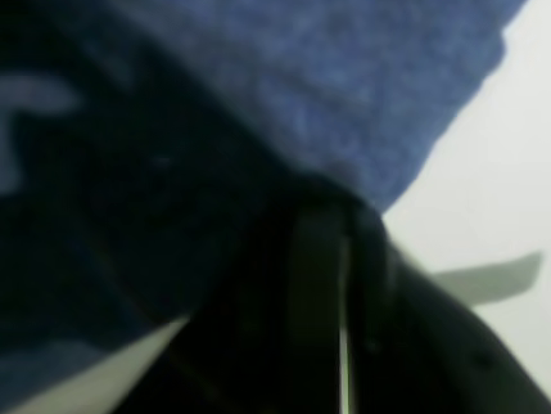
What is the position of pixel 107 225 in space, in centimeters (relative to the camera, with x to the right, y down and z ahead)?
(-2.3, 0.3, 10.1)

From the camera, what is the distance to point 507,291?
12.9cm

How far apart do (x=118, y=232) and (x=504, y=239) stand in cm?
6.4

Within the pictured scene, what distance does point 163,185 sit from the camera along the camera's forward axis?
0.327 ft

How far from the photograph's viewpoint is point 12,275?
0.10m

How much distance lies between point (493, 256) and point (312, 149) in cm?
4.3

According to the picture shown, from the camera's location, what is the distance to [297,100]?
95 mm

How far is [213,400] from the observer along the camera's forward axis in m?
0.07

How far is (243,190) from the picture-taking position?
0.10m

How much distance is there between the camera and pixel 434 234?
4.52 inches

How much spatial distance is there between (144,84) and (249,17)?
0.01 meters

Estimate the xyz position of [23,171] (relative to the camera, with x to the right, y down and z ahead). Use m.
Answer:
(-0.031, -0.004, 0.095)

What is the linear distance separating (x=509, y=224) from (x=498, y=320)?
0.084 feet

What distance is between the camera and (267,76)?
91 mm

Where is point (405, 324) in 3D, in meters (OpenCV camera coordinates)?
(0.016, 0.014, 0.084)

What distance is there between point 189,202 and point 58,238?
0.02 m

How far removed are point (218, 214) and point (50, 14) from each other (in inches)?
1.31

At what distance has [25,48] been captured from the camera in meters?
0.09
